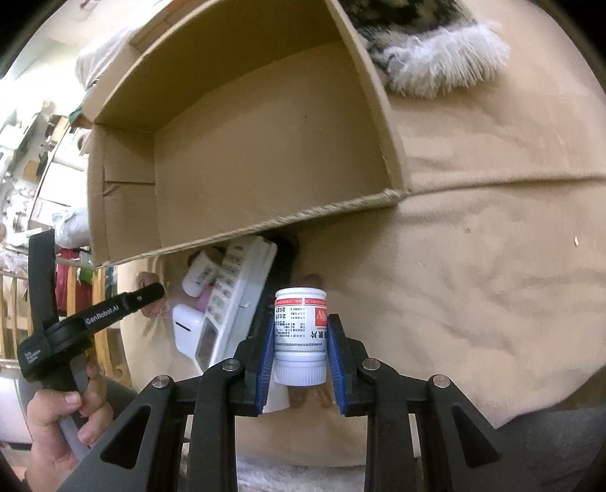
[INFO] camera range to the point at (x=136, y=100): 6.2 inches
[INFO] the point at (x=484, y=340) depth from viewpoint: 4.5 inches
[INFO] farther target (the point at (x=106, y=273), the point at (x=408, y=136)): the point at (x=106, y=273)
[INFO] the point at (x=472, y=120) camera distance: 5.2 inches
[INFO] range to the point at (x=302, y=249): 7.0 inches
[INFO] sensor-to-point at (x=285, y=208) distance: 7.5 inches
